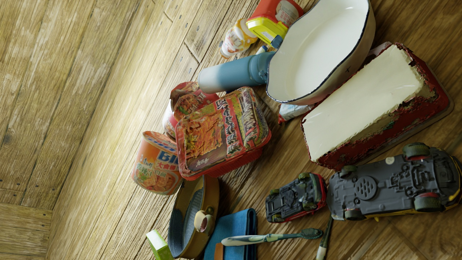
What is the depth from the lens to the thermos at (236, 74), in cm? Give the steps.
Opposite edges: (197, 83), (268, 66)
Physical size parallel to the image plane ≈ 15.6 cm
Size in the image = √((268 − 197)² + (83 − 66)²) = 73 px
Focal length ≈ 330 px
Depth = focal length × physical size / size in the image = 330 × 15.6 / 73 = 70.5 cm
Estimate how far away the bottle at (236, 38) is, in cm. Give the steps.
Opposite edges: (221, 54), (248, 29)
Physical size parallel to the image plane ≈ 9.0 cm
Size in the image = √((248 − 221)² + (54 − 29)²) = 37 px
Depth = focal length × physical size / size in the image = 330 × 9.0 / 37 = 80.3 cm
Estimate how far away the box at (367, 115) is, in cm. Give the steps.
Opposite edges: (308, 156), (433, 71)
Physical size parallel to the image plane ≈ 18.9 cm
Size in the image = √((433 − 308)² + (156 − 71)²) = 151 px
Depth = focal length × physical size / size in the image = 330 × 18.9 / 151 = 41.3 cm
